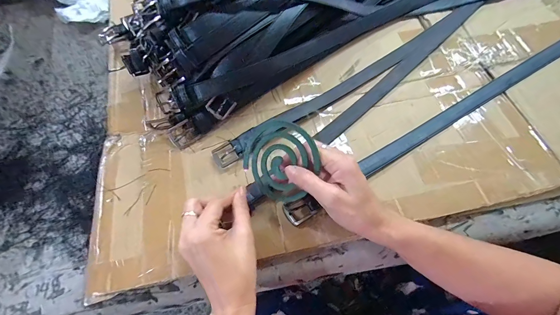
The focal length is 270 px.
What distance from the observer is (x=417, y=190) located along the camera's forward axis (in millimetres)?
349

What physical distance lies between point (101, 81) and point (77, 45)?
0.092 m

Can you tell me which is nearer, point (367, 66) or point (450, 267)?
point (450, 267)

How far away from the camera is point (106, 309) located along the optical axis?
31.1 cm

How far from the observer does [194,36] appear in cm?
35.4

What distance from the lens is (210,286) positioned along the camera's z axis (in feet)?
0.847

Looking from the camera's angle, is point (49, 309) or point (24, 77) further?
point (24, 77)

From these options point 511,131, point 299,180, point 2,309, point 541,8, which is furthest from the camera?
point 541,8

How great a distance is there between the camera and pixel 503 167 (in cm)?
35.4

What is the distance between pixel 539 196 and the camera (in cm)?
33.6

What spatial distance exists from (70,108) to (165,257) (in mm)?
296

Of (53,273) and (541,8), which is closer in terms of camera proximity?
(53,273)

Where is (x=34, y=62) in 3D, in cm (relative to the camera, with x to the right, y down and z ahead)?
(-40.7, -15.8, 45.3)

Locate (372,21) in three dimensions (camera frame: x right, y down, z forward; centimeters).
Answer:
(16.2, -23.8, 47.7)

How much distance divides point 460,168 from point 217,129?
0.337 metres

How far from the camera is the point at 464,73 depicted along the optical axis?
436 mm

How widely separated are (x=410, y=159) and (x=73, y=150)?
481 millimetres

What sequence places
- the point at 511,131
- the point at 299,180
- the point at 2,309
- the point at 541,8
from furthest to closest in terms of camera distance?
the point at 541,8 → the point at 511,131 → the point at 2,309 → the point at 299,180

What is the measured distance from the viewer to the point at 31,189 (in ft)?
1.232

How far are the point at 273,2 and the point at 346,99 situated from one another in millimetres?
172

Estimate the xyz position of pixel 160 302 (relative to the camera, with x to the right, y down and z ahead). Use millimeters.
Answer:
(-138, 168, 315)

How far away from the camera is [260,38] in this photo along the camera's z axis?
15.27 inches

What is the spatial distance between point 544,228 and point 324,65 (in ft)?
1.201
